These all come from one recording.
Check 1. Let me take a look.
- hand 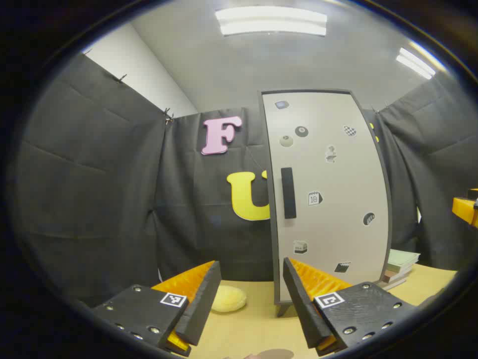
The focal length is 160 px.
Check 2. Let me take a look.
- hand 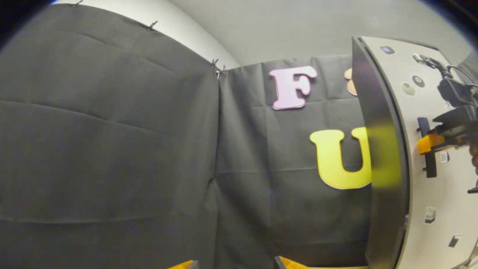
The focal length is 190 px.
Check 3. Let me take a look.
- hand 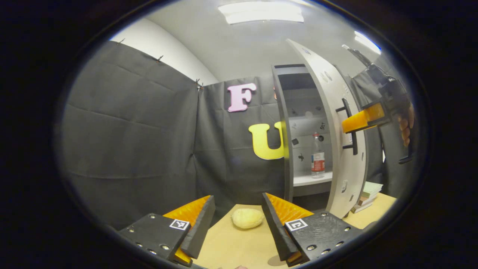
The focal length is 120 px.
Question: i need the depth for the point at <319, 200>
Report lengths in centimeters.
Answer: 45.1

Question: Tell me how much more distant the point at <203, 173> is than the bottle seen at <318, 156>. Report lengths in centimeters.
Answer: 49.0

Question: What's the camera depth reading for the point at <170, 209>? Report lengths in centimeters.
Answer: 59.9

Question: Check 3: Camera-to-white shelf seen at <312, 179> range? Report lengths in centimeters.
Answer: 39.9

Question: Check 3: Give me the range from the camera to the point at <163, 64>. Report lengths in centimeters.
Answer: 74.0

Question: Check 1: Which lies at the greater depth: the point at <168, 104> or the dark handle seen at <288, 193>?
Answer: point at <168, 104>

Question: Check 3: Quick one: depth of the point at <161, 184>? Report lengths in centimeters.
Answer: 62.2

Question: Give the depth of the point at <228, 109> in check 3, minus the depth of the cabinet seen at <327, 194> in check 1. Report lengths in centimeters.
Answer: 65.7

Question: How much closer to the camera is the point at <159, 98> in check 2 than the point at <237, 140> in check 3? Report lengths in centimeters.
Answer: 14.7

